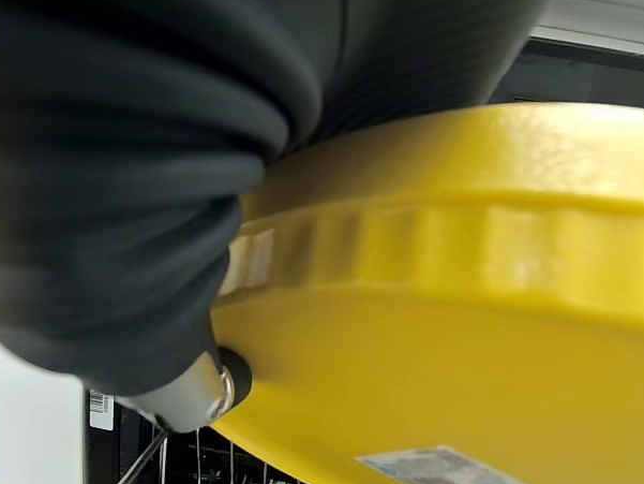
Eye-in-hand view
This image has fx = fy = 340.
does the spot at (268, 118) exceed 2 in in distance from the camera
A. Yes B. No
A
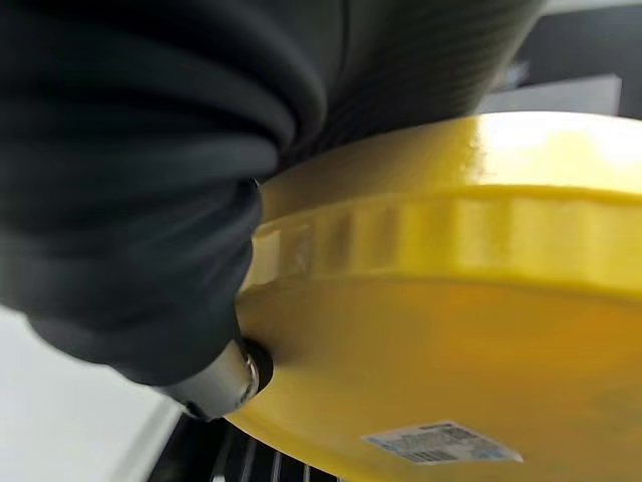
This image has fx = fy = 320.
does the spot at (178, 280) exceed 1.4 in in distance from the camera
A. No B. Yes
B
